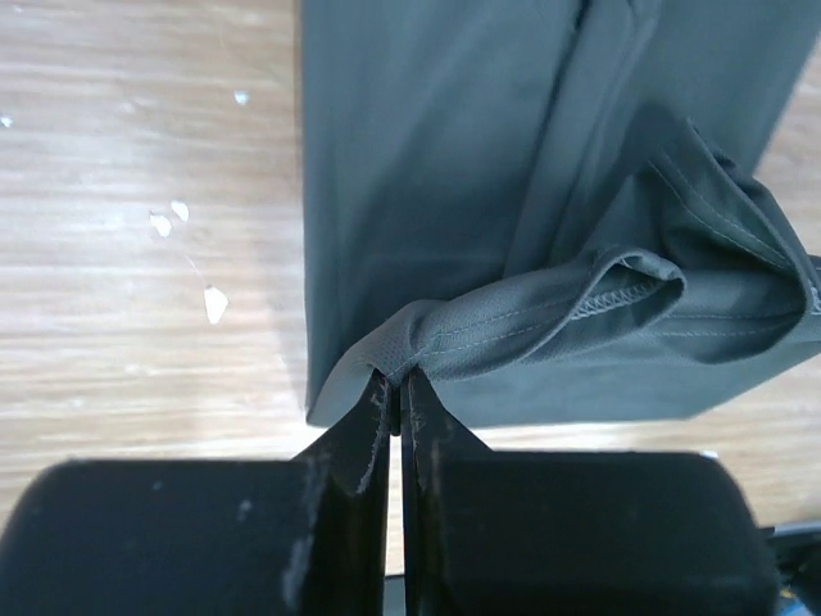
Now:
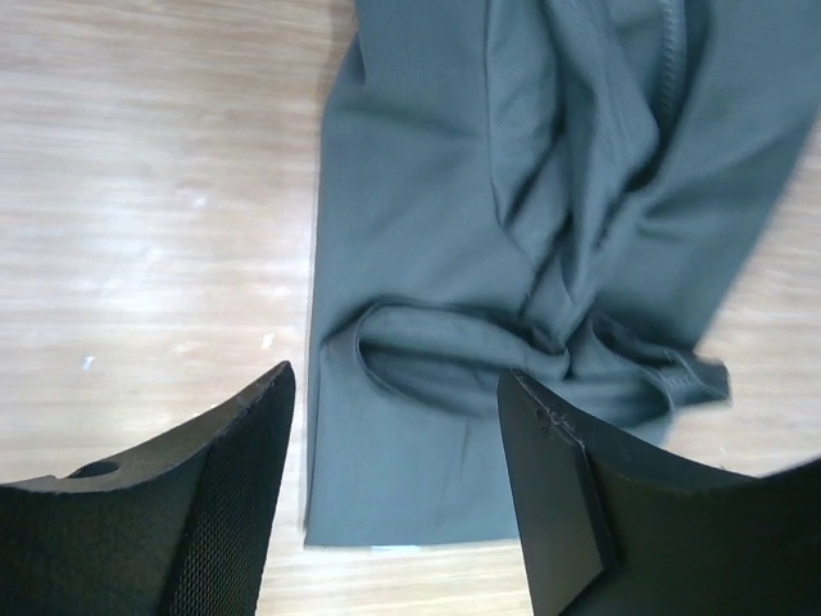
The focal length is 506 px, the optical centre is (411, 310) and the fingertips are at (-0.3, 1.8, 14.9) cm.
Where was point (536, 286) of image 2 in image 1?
[577, 36]
